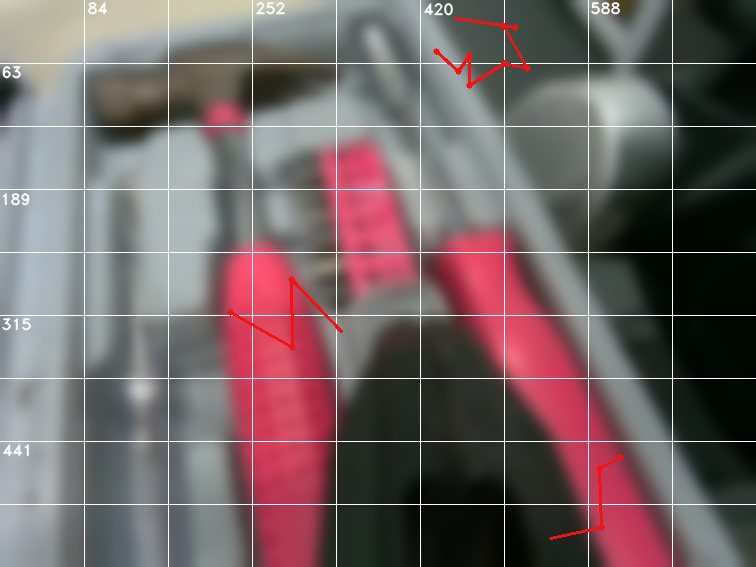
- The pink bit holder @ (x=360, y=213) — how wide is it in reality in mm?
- approximately 16 mm
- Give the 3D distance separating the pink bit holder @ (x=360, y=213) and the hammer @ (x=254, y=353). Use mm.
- approximately 42 mm
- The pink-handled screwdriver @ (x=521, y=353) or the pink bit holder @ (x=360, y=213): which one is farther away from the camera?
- the pink bit holder
